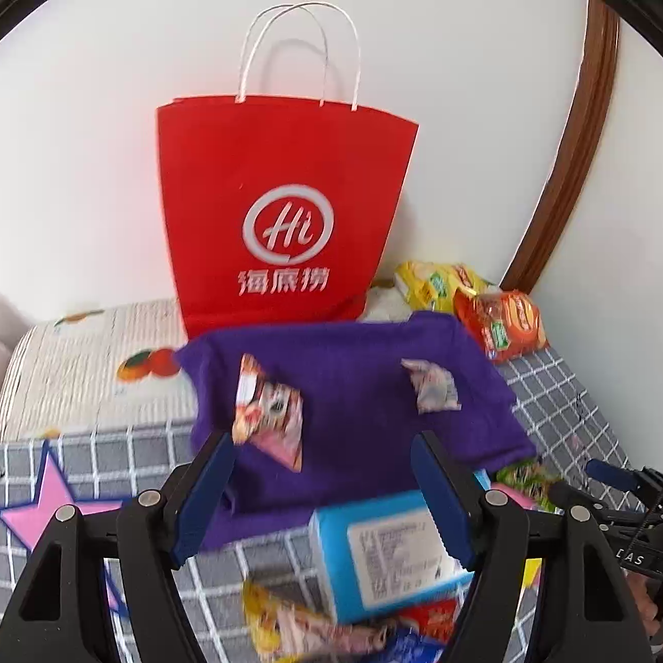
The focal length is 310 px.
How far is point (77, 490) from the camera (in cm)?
20.8
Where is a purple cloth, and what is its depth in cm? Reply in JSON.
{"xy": [353, 388], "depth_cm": 34.3}
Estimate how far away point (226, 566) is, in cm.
20.4
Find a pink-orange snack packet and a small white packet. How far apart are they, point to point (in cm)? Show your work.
Pink-orange snack packet: pixel (269, 408), depth ≈ 24.3 cm
Small white packet: pixel (429, 385), depth ≈ 33.2 cm
Difference across the image ≈ 16.1 cm
Depth difference = 33.2 − 24.3 = 8.9 cm
Total distance = √(difference across the image² + depth difference²) = √(16.1² + 8.9²) = 18.4 cm
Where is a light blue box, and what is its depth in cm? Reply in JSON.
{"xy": [389, 557], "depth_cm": 18.1}
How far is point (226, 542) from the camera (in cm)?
21.5
